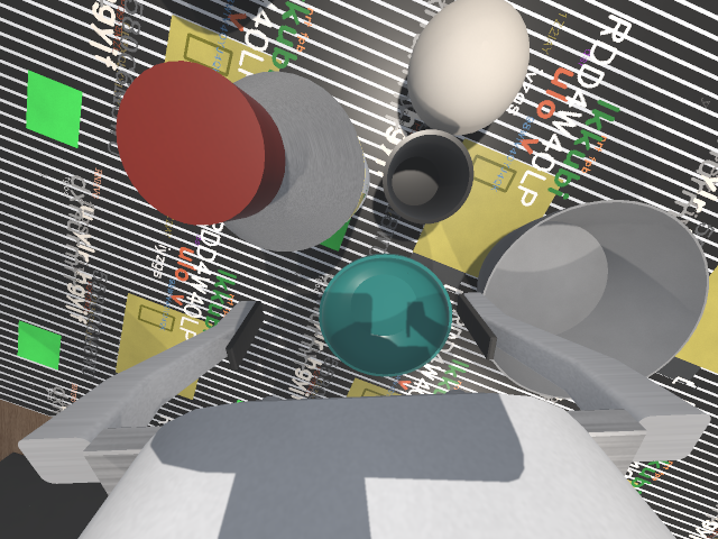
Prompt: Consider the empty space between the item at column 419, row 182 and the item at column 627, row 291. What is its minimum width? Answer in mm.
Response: 39

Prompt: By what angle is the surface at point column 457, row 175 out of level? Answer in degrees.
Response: 85

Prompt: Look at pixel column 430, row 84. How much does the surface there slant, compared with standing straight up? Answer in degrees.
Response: 38

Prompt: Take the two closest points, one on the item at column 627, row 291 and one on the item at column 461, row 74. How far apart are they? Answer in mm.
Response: 66

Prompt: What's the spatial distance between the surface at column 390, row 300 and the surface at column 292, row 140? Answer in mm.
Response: 183

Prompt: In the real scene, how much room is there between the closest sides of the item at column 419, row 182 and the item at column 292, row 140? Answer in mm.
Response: 9

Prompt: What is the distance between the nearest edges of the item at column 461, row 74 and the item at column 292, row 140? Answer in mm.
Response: 41

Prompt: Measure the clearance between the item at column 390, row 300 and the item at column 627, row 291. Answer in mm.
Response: 18

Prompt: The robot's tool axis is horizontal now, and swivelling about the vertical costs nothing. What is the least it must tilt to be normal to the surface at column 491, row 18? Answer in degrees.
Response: 68

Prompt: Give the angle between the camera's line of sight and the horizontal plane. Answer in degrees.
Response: 74

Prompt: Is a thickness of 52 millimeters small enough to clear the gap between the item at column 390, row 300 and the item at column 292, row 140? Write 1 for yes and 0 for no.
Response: 0

